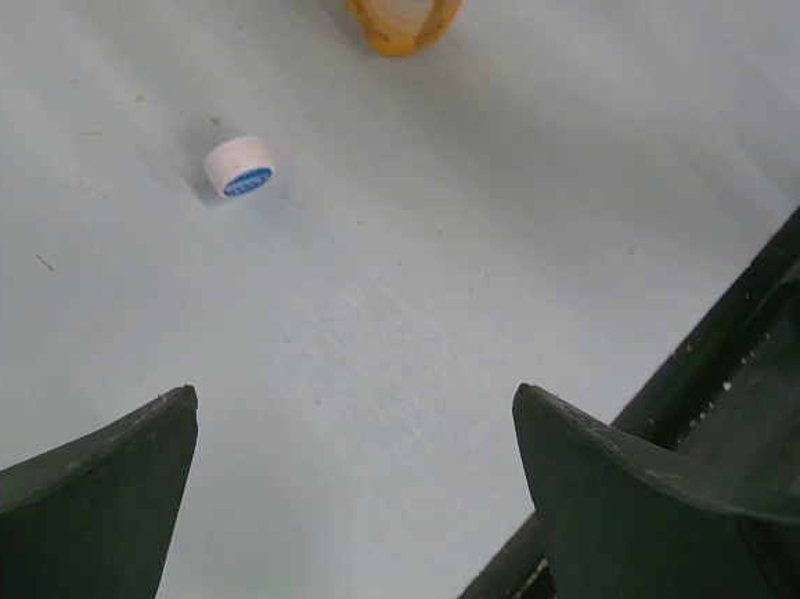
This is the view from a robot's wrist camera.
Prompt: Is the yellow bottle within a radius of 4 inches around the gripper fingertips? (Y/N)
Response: N

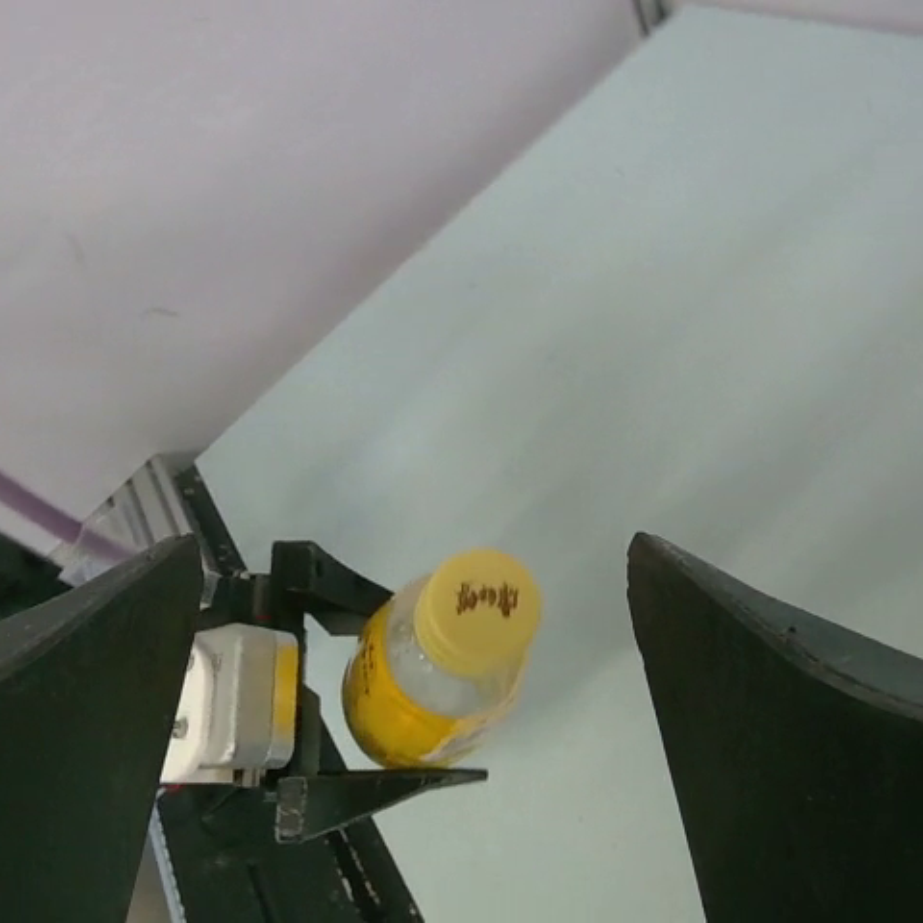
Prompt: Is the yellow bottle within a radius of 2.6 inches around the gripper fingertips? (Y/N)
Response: N

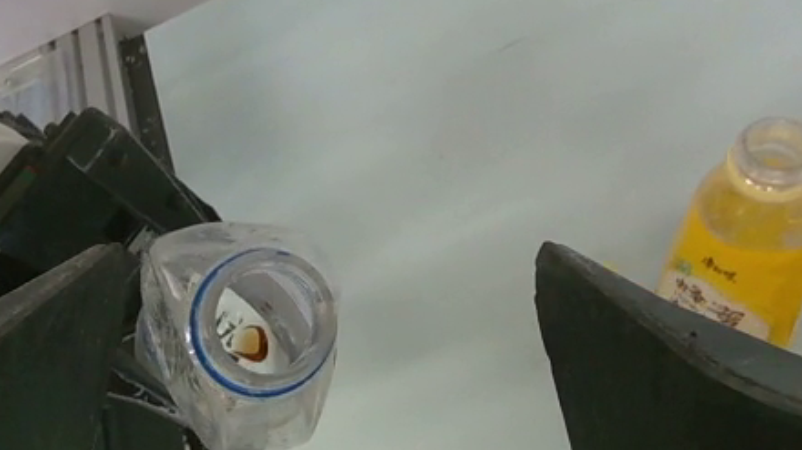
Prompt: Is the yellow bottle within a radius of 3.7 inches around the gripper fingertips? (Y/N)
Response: N

